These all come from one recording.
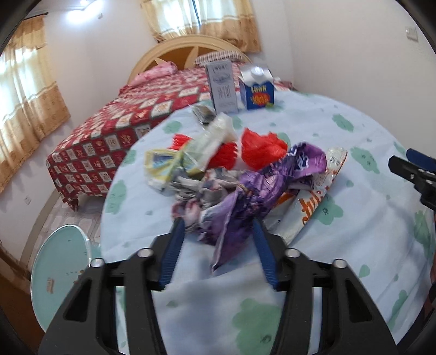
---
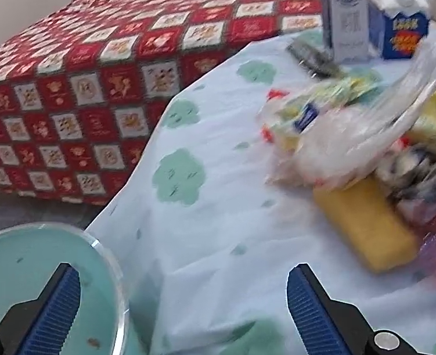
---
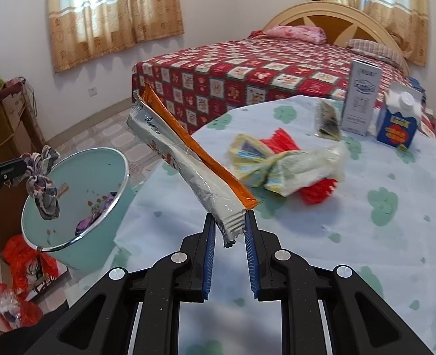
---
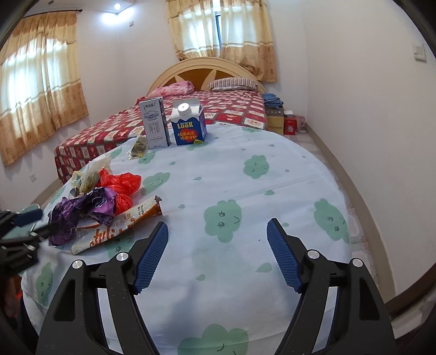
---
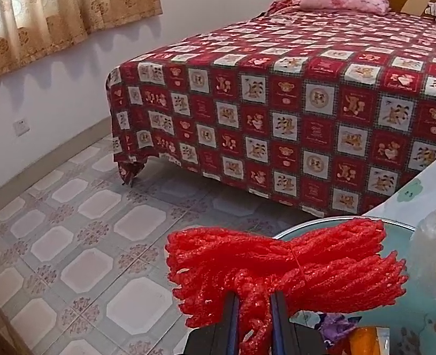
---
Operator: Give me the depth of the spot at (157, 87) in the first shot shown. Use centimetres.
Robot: 111.9cm.
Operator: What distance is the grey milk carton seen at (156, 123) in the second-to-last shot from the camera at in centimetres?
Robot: 39.2cm.
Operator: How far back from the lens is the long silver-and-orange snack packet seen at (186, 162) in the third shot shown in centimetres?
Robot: 13.2cm.
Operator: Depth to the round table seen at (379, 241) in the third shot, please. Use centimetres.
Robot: 15.6cm.
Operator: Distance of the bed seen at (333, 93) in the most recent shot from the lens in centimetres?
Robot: 75.4cm.
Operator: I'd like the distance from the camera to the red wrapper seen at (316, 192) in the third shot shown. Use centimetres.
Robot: 19.6cm.
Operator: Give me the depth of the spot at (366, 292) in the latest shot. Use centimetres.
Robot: 12.5cm.
